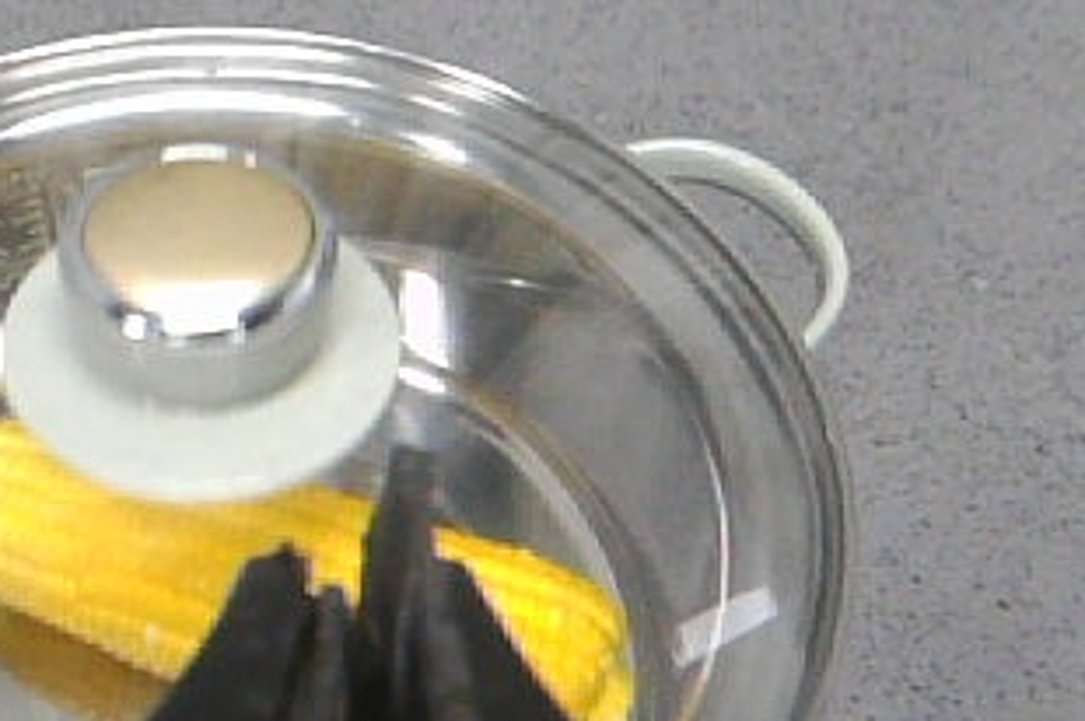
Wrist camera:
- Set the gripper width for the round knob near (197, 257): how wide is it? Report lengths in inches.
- 1.7 inches
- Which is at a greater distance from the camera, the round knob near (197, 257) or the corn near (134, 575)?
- the corn
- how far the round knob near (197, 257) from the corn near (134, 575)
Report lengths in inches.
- 4.4 inches
